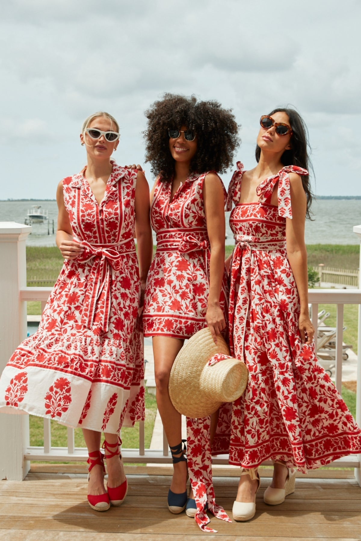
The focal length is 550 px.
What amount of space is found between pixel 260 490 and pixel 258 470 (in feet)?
0.76

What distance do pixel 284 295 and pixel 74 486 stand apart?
1.45m

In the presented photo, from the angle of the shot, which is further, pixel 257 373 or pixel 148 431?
pixel 148 431

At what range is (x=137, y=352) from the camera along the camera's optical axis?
262cm

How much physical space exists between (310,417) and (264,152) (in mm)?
1257

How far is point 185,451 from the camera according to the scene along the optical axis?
2623mm

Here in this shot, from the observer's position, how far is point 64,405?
89.3 inches

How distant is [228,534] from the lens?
235cm

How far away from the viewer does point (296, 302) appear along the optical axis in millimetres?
2477

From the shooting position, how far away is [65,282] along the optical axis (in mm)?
2549

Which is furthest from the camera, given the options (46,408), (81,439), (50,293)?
(81,439)

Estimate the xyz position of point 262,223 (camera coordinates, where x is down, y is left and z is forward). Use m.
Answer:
(-0.21, -0.37, 2.50)

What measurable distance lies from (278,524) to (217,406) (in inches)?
23.2

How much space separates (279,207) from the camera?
2.43 meters

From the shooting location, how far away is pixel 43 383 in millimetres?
2287

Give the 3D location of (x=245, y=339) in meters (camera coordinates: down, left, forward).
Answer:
(0.32, -0.30, 2.50)

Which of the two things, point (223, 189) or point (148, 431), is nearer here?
point (223, 189)

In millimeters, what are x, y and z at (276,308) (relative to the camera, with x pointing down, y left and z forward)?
(173, -436, 2467)

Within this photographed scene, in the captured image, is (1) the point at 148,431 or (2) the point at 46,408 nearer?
(2) the point at 46,408

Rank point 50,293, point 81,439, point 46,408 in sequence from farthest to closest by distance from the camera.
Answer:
point 81,439 > point 50,293 > point 46,408

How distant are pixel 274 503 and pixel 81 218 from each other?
5.35ft

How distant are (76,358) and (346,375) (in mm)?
12175

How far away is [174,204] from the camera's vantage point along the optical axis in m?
2.54
